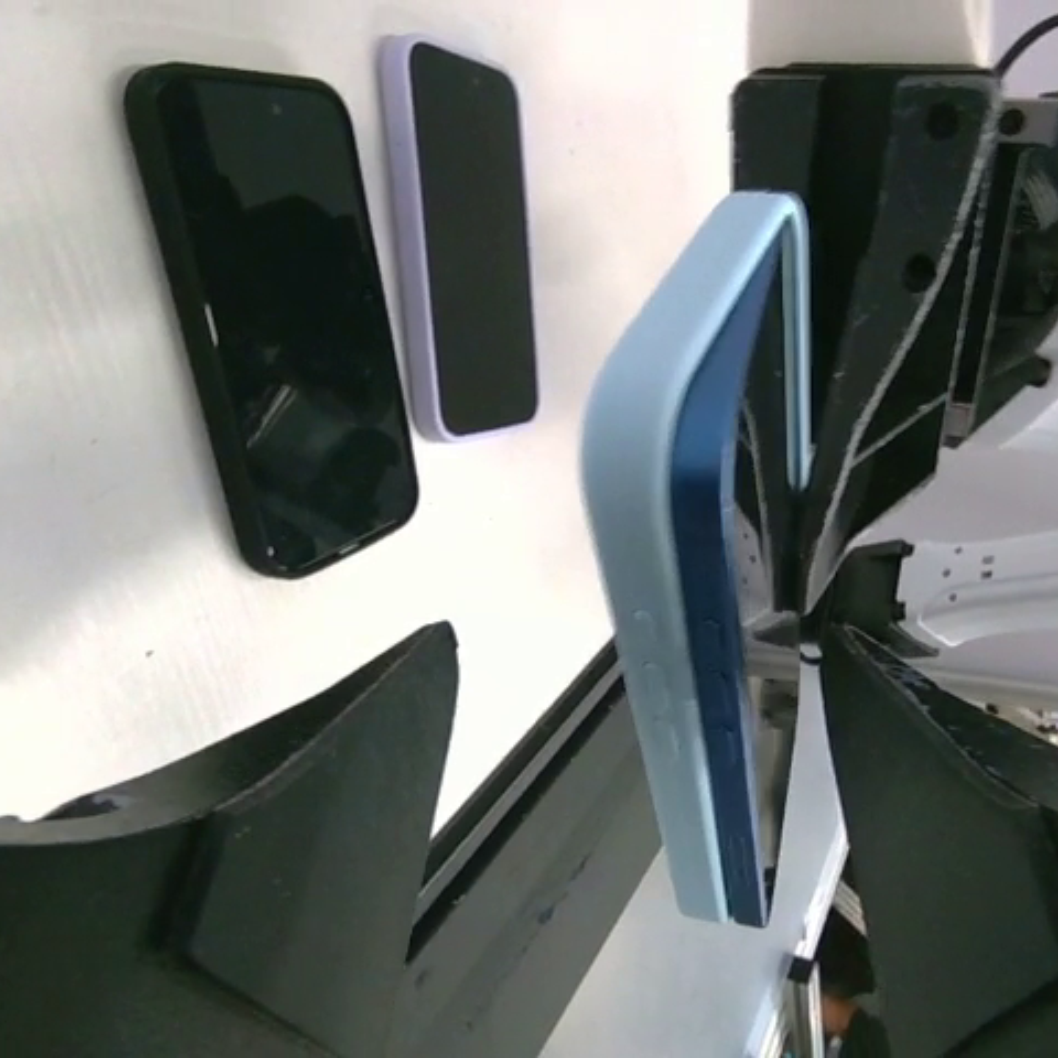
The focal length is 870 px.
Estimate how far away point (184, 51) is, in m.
0.24
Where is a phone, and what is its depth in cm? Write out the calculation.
Position in the image: (247, 155)
Opposite edges: (224, 68), (351, 552)
Size in pixels = √((351 - 224)² + (552 - 68)²) = 500 px
Physical size ≈ 14.9 cm
Depth = focal length · physical size / size in pixels = 870 · 14.9 / 500 = 25.9 cm
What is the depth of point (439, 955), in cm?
37.0
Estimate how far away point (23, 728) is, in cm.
21.5
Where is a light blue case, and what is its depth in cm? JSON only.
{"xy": [644, 380], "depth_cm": 10.6}
